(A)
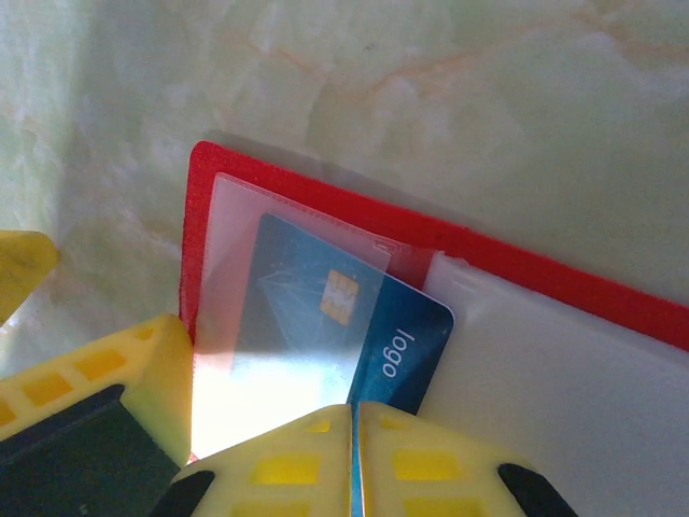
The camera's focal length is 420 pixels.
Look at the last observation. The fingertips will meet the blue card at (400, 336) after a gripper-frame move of 1.0 cm to the right, 1.8 cm up and 0.7 cm forward.
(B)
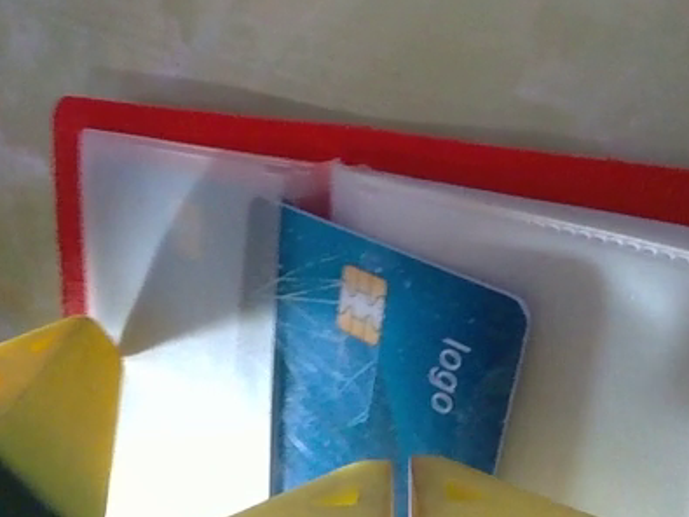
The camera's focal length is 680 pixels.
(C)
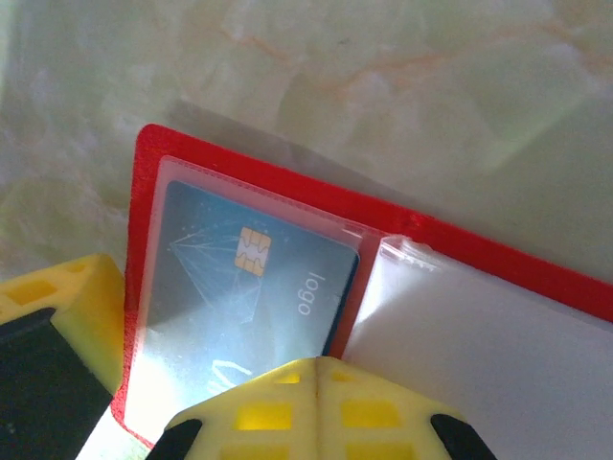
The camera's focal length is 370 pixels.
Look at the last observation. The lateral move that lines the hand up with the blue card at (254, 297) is 1.6 cm to the left.
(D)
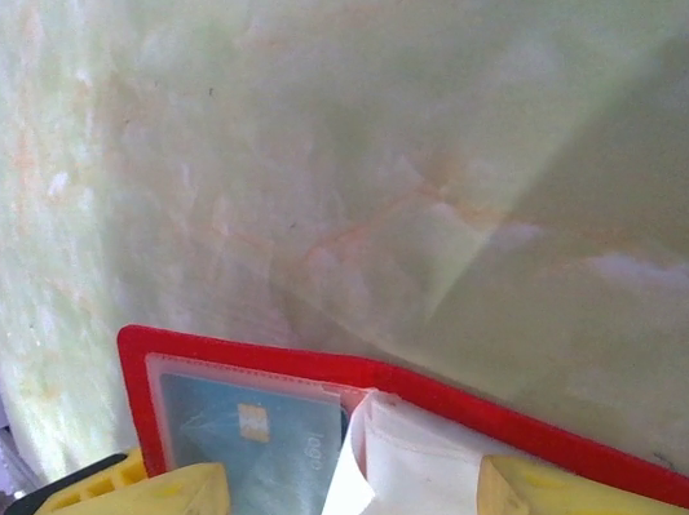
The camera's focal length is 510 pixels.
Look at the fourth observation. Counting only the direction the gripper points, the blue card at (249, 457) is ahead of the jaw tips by 3.4 cm.
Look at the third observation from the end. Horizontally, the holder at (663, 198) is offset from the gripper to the right.
